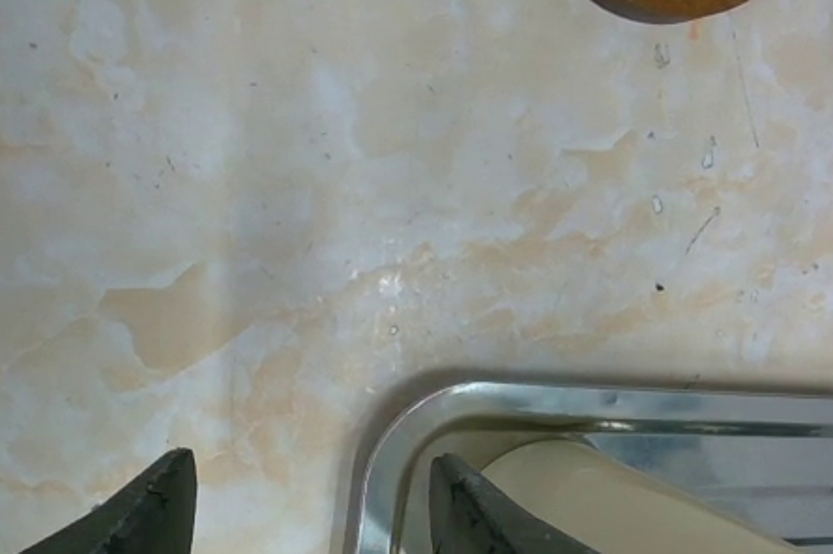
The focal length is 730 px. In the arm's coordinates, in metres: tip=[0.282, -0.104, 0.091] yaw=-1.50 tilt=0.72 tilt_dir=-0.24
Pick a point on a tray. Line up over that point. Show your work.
Tray: pixel (805, 466)
Spot straight below the gripper: (250, 395)
Gap right in the picture ≈ 0.226 m
Gap up in the picture ≈ -0.045 m
Picture right, in the arm's axes = (cos(yaw), sin(yaw)) = (cos(-1.50), sin(-1.50)) = (0.071, -0.997)
Picture up, in the arm's axes = (-sin(yaw), cos(yaw)) = (0.997, 0.071)
Move = gap right · picture right + gap up · picture up = 0.226 · (0.071, -0.997) + (-0.045) · (0.997, 0.071) = (-0.029, -0.229) m
Target = tip + move = (0.282, -0.104) + (-0.029, -0.229) = (0.253, -0.333) m
Length of the move = √((-0.029)² + (-0.229)²) = 0.231 m
Lined up to begin with (within 0.02 m)? 0.231 ≥ 0.02, so no
